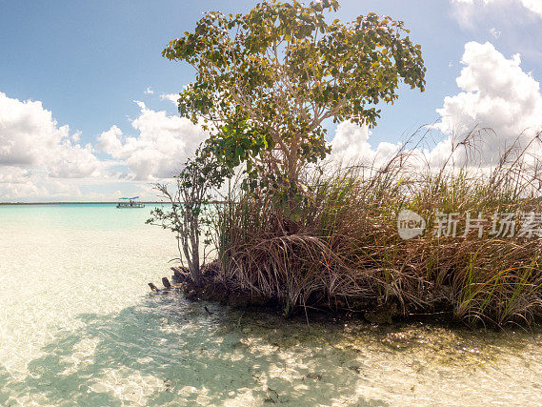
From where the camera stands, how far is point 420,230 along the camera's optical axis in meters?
4.69

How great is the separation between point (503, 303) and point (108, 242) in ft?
41.4

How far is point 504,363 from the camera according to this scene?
11.4 ft

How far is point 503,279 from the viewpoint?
4.41 meters

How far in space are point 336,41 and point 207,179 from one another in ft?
8.23

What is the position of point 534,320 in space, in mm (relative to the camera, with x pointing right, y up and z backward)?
(3040, -1382, -4526)

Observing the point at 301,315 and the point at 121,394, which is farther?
the point at 301,315

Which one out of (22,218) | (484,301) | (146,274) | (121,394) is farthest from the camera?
(22,218)

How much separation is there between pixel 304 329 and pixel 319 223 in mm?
1332

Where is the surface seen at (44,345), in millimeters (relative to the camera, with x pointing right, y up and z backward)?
(-2527, -1582, -3645)

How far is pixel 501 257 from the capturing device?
14.5 feet

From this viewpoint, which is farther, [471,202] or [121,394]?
[471,202]

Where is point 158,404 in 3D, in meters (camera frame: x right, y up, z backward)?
(-0.87, -1.55, -2.60)

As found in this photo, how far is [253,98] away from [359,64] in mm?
1538

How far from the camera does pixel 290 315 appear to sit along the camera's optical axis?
14.8 feet

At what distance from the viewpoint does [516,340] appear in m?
4.01

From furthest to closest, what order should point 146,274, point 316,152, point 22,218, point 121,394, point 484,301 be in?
point 22,218 → point 146,274 → point 316,152 → point 484,301 → point 121,394

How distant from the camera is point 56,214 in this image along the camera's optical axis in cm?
4709

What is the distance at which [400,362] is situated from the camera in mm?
3407

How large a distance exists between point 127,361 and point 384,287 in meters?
3.09

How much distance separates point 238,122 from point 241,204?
45.2 inches

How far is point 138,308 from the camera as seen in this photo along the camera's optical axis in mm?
5053

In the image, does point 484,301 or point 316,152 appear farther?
point 316,152
